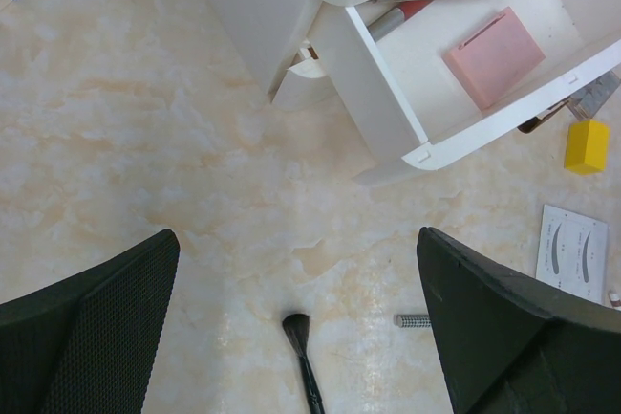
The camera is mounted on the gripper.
**Question:** Cropping away the upper part of the picture bit by bit, which of the pink compact or the yellow block at pixel (587, 146) is the last to remain?
**Answer:** the yellow block

**Question:** Sweeping left in the camera image, does the gripper travel toward or away from the pink compact?
**Answer:** away from

